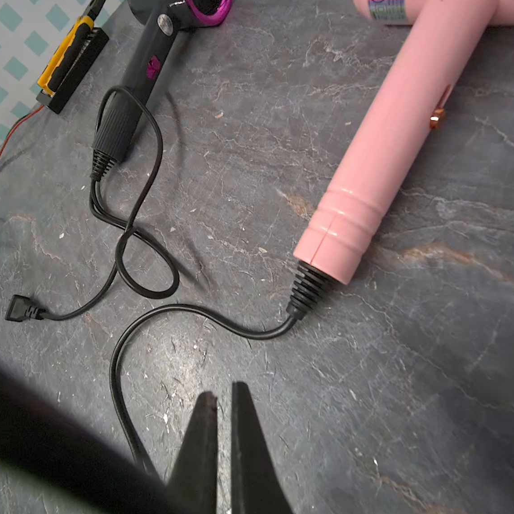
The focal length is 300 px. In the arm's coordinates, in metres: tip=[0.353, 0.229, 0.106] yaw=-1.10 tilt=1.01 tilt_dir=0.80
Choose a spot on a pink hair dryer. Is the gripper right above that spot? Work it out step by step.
Pink hair dryer: at (450, 12)
Going straight down, the gripper lands at: (296, 414)
Error right in the image ≈ 0.115 m
Error up in the image ≈ 0.178 m
Image right, in the arm's axes = (cos(yaw), sin(yaw)) = (cos(-1.10), sin(-1.10)) = (0.454, -0.891)
Image up, in the arm's axes = (-sin(yaw), cos(yaw)) = (0.891, 0.454)
Move = error right × image right + error up × image up = 0.115 × (0.454, -0.891) + 0.178 × (0.891, 0.454) = (0.211, -0.022) m
New position = tip + move = (0.353, 0.229) + (0.211, -0.022) = (0.564, 0.207) m
Length of the move = √(0.211² + (-0.022)²) = 0.212 m
Lined up (within 0.02 m)? 0.212 ≥ 0.02, so no
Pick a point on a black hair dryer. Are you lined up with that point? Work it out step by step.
Black hair dryer: at (172, 6)
Going straight down, the gripper lands at: (296, 414)
Error right in the image ≈ -0.078 m
Error up in the image ≈ 0.353 m
Image right, in the arm's axes = (cos(yaw), sin(yaw)) = (cos(-1.10), sin(-1.10)) = (0.454, -0.891)
Image up, in the arm's axes = (-sin(yaw), cos(yaw)) = (0.891, 0.454)
Move = error right × image right + error up × image up = -0.078 × (0.454, -0.891) + 0.353 × (0.891, 0.454) = (0.279, 0.230) m
New position = tip + move = (0.353, 0.229) + (0.279, 0.230) = (0.632, 0.459) m
Length of the move = √(0.279² + 0.230²) = 0.362 m
Lined up (within 0.02 m)? 0.362 ≥ 0.02, so no
